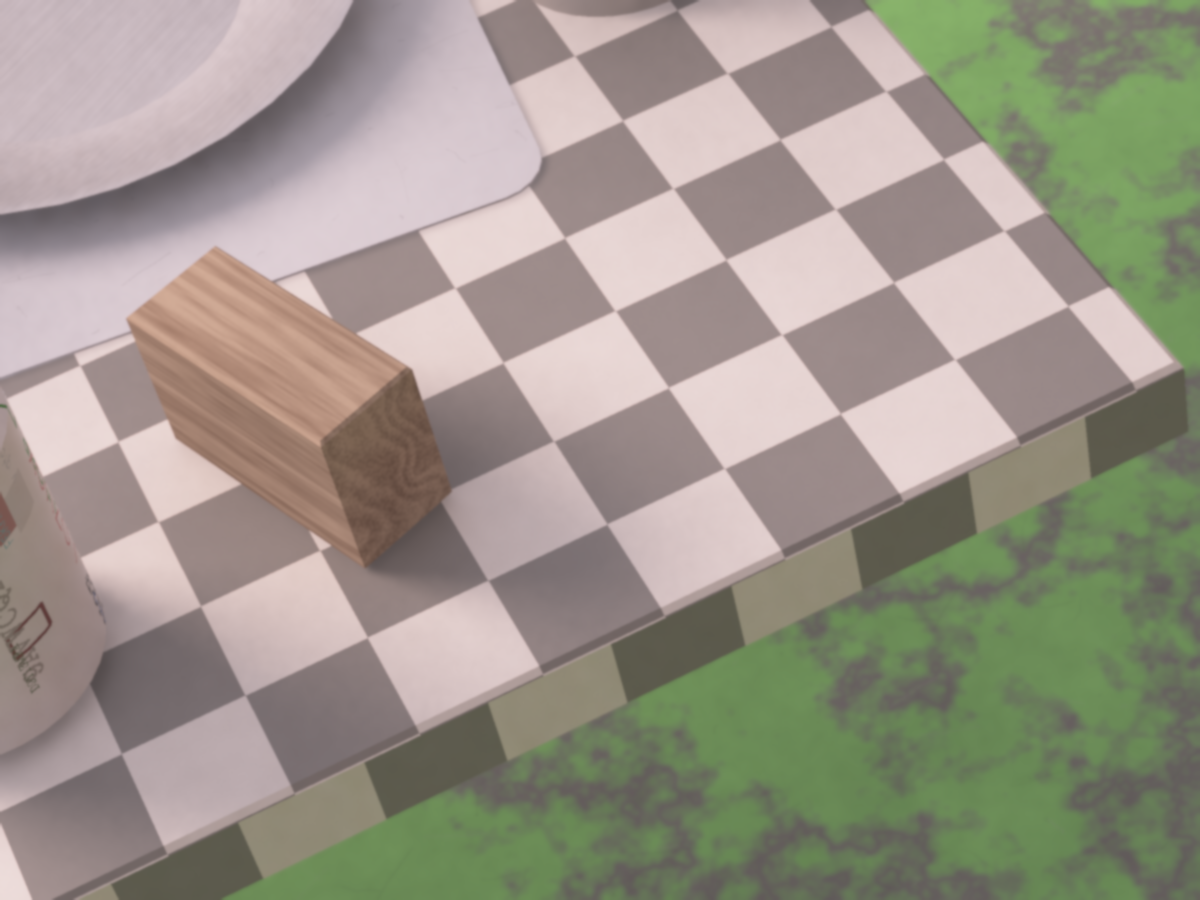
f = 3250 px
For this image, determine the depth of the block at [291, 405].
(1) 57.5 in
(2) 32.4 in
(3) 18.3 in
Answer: (2) 32.4 in
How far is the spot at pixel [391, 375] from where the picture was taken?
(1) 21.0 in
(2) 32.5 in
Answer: (2) 32.5 in
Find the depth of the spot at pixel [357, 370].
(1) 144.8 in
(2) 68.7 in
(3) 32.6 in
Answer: (3) 32.6 in
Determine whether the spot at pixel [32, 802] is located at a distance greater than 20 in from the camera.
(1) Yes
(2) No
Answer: (1) Yes
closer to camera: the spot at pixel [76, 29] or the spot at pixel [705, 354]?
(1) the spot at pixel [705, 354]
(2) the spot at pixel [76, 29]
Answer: (1) the spot at pixel [705, 354]
